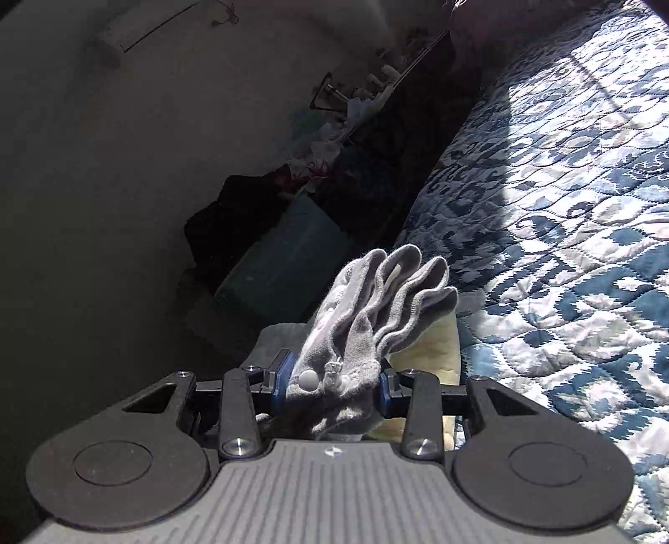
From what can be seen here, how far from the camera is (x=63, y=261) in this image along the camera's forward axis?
3.644ft

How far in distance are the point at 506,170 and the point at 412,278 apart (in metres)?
0.43

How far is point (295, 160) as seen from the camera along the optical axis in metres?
1.22

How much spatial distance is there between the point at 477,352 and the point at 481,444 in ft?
0.85

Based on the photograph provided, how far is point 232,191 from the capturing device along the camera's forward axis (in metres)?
1.04

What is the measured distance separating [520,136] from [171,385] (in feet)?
2.01

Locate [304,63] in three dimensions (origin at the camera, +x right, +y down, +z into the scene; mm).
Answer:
(-157, -1349, 1580)

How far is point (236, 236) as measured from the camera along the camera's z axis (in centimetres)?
103.7

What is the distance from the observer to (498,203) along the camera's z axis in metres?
0.40

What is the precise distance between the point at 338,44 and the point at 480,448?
7.571 ft

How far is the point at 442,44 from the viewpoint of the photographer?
3.696 feet

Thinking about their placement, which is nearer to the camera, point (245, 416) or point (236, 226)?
point (245, 416)

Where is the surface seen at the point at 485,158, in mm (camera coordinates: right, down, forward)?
(297, -236, 509)

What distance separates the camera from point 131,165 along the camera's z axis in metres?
1.26

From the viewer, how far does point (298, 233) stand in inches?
42.44

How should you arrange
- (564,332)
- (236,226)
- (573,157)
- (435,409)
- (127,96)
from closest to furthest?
(435,409) < (564,332) < (573,157) < (236,226) < (127,96)

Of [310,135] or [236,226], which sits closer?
[236,226]

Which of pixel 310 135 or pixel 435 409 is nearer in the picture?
pixel 435 409

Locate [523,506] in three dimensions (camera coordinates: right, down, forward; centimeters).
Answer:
(3.2, 3.8, 3.4)

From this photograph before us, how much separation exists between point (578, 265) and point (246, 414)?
304 millimetres

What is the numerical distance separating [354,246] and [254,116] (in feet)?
3.15

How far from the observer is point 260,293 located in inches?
40.41

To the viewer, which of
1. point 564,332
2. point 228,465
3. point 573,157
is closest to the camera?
point 228,465
